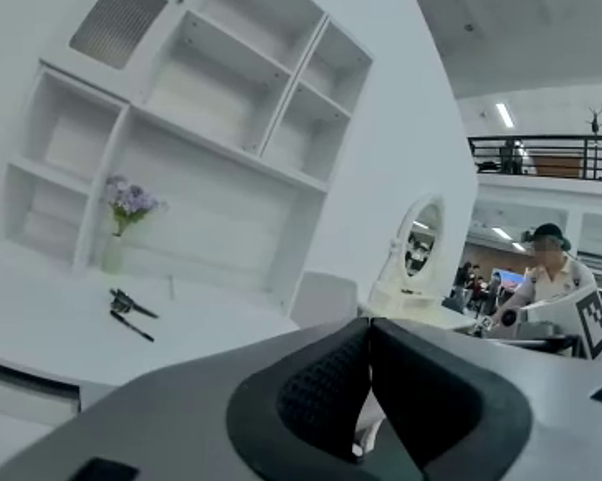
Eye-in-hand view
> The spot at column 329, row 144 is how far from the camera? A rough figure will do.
1.0 metres.
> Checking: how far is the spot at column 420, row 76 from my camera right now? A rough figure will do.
That's 1.4 metres.
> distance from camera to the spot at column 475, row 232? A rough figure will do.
About 5.4 metres from the camera.
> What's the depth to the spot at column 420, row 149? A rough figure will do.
Estimated at 1.6 metres.
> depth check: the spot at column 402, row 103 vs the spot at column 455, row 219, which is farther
The spot at column 455, row 219 is more distant.
